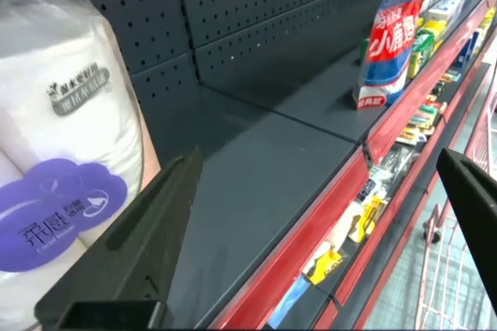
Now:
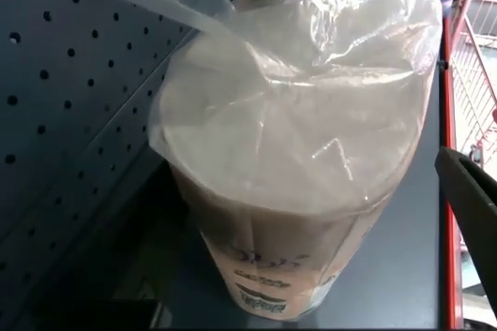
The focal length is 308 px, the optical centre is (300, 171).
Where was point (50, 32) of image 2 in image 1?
out of view
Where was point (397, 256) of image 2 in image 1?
hidden
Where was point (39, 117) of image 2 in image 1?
out of view
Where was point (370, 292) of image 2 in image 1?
hidden
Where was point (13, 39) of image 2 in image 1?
out of view
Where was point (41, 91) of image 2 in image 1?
out of view
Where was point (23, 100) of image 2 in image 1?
out of view
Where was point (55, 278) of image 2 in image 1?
out of view
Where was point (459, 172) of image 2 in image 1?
on the gripper
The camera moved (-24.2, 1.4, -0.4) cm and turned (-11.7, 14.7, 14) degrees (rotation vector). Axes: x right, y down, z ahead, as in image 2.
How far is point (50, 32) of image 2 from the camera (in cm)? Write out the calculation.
Match in image 1: out of view, so can't triangulate
Estimated depth ≈ 19.0 cm
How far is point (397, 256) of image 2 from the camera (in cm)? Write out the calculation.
Match in image 1: hidden, so can't triangulate
Estimated depth ≈ 24.7 cm
